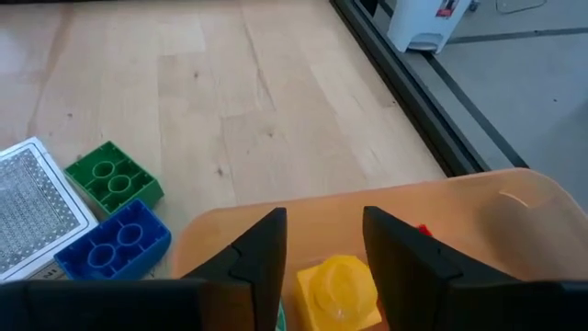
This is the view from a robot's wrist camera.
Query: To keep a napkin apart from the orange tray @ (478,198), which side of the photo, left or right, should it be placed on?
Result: left
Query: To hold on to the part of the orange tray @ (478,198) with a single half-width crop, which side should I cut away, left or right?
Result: left
